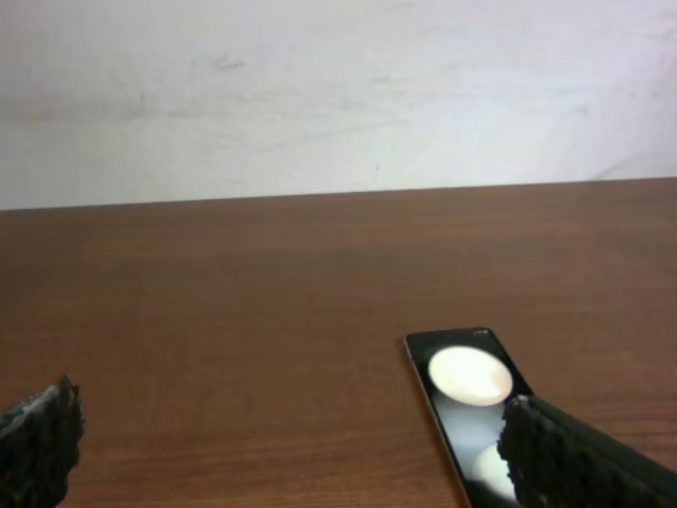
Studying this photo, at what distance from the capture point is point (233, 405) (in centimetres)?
31.1

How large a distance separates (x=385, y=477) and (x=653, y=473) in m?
0.227

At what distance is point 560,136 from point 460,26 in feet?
0.676

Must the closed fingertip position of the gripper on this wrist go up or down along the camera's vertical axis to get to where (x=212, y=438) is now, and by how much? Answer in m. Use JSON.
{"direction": "down", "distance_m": 0.084}

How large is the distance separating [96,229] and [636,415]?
0.554 metres

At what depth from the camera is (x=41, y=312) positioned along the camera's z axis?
39.4 centimetres

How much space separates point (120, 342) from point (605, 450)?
36.7 cm

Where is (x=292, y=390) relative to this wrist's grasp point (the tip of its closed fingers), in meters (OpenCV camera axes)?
(-0.024, 0.063, 0.231)

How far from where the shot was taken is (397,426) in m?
0.301

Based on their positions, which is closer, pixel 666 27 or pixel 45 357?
pixel 45 357

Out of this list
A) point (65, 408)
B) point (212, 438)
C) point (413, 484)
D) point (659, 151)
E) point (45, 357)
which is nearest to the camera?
point (65, 408)

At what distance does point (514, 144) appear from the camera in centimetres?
63.1

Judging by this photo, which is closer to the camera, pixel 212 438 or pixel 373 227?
pixel 212 438

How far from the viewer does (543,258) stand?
1.597 feet

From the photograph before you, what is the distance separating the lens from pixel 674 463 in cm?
28.5

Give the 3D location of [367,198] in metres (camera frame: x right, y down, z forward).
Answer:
(0.037, -0.074, 0.617)

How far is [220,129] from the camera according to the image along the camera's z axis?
57.0cm

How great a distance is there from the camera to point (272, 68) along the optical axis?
0.543 meters

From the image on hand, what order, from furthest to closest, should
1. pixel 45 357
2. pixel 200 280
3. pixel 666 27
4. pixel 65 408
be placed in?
1. pixel 666 27
2. pixel 200 280
3. pixel 45 357
4. pixel 65 408

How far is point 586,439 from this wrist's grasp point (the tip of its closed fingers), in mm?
52

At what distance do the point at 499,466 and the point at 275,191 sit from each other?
1.453 feet

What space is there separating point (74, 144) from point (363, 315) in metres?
0.434

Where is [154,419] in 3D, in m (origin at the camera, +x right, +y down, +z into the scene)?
(-0.124, 0.112, 0.298)

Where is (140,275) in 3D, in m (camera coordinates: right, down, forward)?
(-0.202, 0.022, 0.450)

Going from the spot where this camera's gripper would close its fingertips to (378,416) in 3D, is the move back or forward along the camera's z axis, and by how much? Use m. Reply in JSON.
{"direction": "forward", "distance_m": 0.212}

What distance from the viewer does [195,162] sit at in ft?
1.928

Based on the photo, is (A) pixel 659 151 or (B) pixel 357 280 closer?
(B) pixel 357 280
